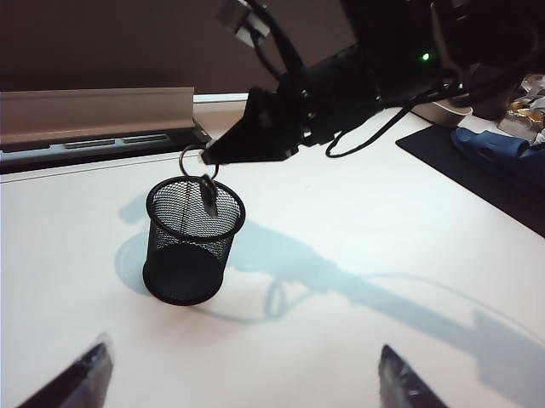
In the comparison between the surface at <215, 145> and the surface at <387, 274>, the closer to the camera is the surface at <215, 145>.
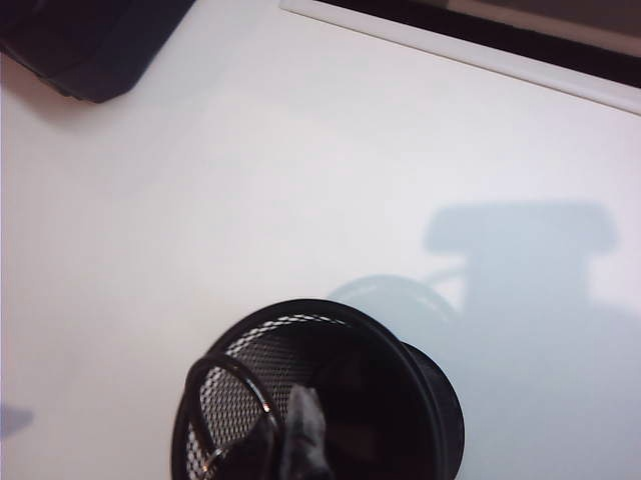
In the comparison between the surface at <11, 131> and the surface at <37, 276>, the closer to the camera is the surface at <37, 276>.
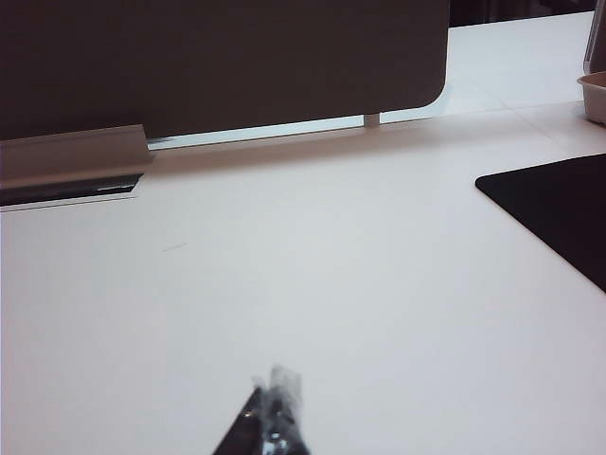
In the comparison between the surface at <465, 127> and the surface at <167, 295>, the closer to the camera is the surface at <167, 295>.
